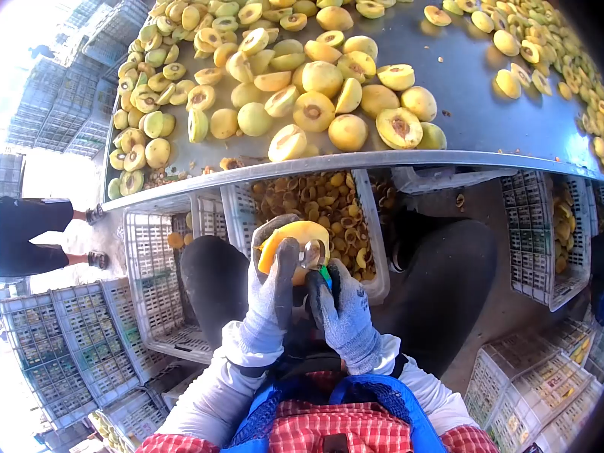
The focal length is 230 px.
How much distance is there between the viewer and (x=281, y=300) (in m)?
0.230

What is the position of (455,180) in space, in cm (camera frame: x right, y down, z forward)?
(35.5, -10.8, 44.1)

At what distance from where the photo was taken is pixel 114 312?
0.679 meters

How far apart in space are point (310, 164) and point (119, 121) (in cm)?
55.9

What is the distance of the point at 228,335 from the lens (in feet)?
0.830

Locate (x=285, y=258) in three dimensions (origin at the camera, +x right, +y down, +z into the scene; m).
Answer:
(-0.016, 0.031, 0.220)

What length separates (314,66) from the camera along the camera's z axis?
0.312m

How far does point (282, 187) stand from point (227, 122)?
280 millimetres

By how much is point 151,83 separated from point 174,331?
89.0 cm

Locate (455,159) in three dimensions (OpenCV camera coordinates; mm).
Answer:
(238, -103, 288)

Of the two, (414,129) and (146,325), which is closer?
(414,129)

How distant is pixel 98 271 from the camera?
103.7cm

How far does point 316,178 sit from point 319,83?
0.321m

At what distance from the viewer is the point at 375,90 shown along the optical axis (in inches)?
13.00

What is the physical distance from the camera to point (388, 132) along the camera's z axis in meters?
0.321

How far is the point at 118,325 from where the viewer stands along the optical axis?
0.673 m

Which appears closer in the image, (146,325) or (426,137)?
(426,137)

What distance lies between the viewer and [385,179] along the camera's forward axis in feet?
2.409

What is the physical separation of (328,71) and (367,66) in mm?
82

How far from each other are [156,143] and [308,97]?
0.343 m
